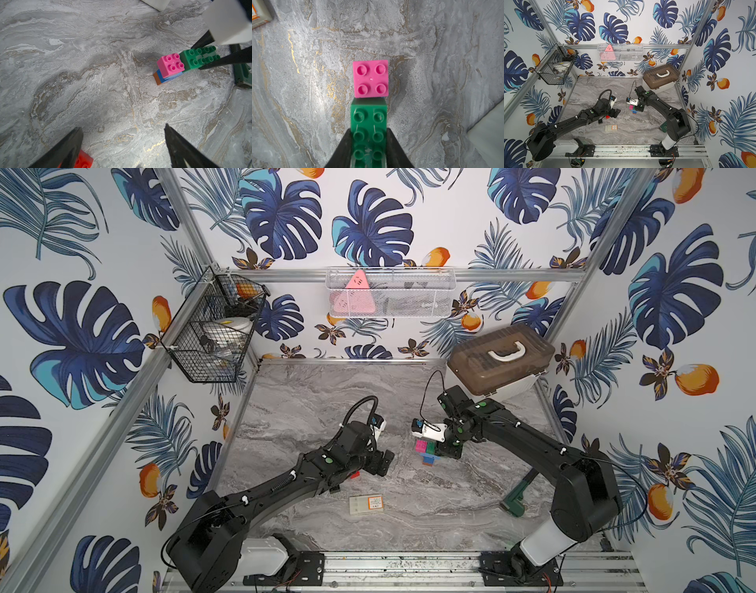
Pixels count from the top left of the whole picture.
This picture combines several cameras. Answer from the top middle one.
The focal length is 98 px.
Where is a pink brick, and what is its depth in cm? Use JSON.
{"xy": [371, 78], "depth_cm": 8.7}
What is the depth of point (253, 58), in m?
0.16
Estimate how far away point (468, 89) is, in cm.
20.8
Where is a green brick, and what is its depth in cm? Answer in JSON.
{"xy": [369, 118], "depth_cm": 8.0}
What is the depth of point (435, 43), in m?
0.19
